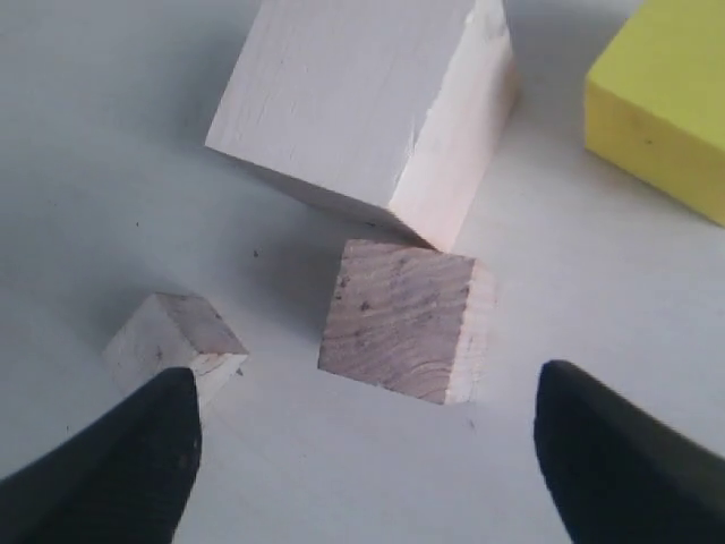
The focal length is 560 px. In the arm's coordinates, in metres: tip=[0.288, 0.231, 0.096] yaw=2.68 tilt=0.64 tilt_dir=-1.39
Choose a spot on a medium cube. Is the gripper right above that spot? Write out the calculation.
Medium cube: at (402, 319)
Where the gripper would land: (446, 380)
Error right in the image ≈ -0.016 m
Error up in the image ≈ 0.020 m
Image right, in the arm's axes = (cos(yaw), sin(yaw)) = (cos(2.68), sin(2.68)) = (-0.895, 0.445)
Image up, in the arm's axes = (-sin(yaw), cos(yaw)) = (-0.445, -0.895)
Move = error right · image right + error up · image up = -0.016 · (-0.895, 0.445) + 0.020 · (-0.445, -0.895) = (0.005, -0.025) m
Target = tip + move = (0.288, 0.231) + (0.005, -0.025) = (0.293, 0.206) m
Distance to move = √(0.005² + (-0.025)²) = 0.025 m
Lined up (within 0.02 m)? 0.025 ≥ 0.02, so no
